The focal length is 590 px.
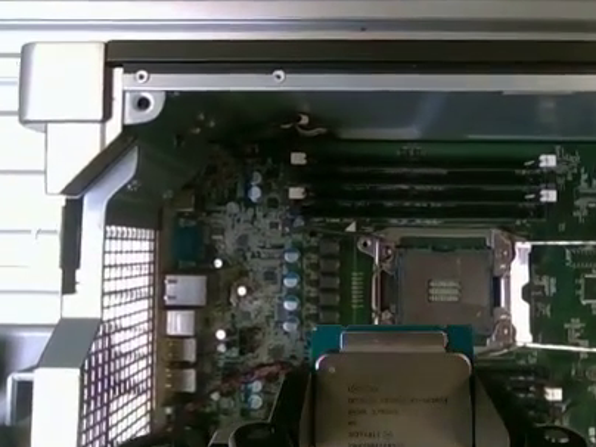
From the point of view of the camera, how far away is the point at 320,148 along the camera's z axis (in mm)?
356

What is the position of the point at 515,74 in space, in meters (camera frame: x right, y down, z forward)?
(0.078, -0.054, 0.202)

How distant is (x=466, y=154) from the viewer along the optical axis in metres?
0.346

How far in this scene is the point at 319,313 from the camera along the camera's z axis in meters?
0.352

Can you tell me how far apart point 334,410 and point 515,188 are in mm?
231

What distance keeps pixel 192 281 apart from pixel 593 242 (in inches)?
9.32

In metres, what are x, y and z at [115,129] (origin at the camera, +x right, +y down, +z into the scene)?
(-0.067, -0.035, 0.220)

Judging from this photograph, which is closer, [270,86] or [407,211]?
[270,86]

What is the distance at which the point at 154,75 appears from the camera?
217mm

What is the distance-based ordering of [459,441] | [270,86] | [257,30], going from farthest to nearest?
[257,30] → [270,86] → [459,441]

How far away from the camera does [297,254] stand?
1.141 feet

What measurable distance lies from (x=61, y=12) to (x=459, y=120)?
0.918 feet

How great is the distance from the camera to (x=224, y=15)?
39.2 cm

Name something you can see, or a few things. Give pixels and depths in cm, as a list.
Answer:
- small flat square silver-topped cpu [388, 421]: 15.5 cm

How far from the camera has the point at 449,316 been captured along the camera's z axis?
0.342m

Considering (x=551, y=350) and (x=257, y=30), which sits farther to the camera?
(x=257, y=30)

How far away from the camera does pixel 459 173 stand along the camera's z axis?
34.6 cm

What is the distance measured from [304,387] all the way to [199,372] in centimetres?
22.1
